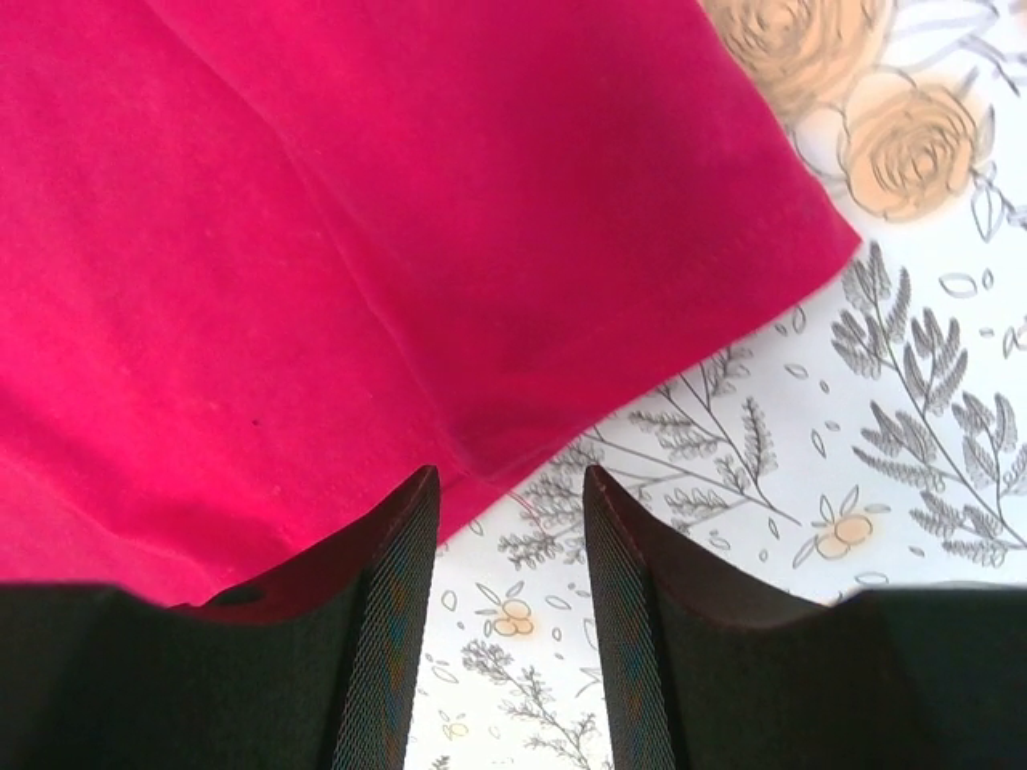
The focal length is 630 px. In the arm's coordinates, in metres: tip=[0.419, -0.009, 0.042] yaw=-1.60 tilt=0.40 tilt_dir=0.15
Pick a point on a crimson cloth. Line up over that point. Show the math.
Crimson cloth: pixel (329, 247)
Where the gripper would land: (514, 428)
Error right in the image ≈ -0.046 m
Error up in the image ≈ 0.046 m
Image right, in the arm's axes = (cos(yaw), sin(yaw)) = (cos(-1.60), sin(-1.60)) = (-0.029, -1.000)
Image up, in the arm's axes = (-sin(yaw), cos(yaw)) = (1.000, -0.029)
Move = error right × image right + error up × image up = -0.046 × (-0.029, -1.000) + 0.046 × (1.000, -0.029) = (0.047, 0.045) m
Target = tip + move = (0.419, -0.009) + (0.047, 0.045) = (0.466, 0.036) m
Length of the move = √(0.047² + 0.045²) = 0.065 m
Lined up to begin with (within 0.02 m)? 0.065 ≥ 0.02, so no
